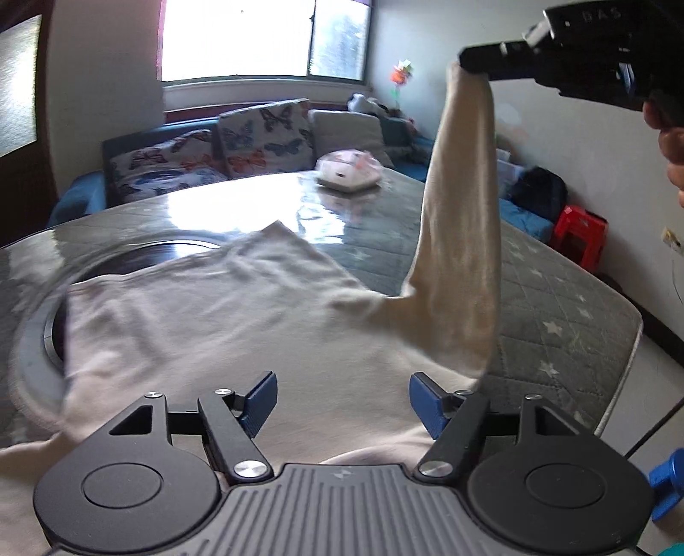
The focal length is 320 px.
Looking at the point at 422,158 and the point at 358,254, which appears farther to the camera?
the point at 422,158

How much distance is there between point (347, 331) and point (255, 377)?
0.271ft

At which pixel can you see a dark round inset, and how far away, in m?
(140, 255), 0.343 m

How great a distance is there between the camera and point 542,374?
0.773ft

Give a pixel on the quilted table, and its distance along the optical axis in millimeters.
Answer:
(555, 308), 321 millimeters

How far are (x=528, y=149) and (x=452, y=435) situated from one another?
2.389m

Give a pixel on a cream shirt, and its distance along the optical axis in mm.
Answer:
(222, 325), 253 mm

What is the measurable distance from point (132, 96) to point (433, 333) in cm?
209.6

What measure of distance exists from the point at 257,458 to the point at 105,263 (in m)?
0.397

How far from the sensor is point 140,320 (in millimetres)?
246

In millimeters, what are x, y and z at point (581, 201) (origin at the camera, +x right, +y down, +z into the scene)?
(1554, -649, 1579)

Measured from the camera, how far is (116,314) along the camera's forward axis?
9.70 inches

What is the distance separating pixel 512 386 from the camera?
0.224 metres

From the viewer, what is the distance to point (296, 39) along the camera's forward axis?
2193 mm

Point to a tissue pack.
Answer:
(349, 168)

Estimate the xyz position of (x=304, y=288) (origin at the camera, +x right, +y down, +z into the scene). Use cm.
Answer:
(-3.8, -1.2, 29.8)

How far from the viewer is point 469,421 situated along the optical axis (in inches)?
3.19

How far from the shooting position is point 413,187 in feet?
2.107

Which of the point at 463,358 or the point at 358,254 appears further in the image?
the point at 358,254

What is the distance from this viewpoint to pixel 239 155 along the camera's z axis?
1670 millimetres

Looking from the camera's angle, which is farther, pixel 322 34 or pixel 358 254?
pixel 322 34
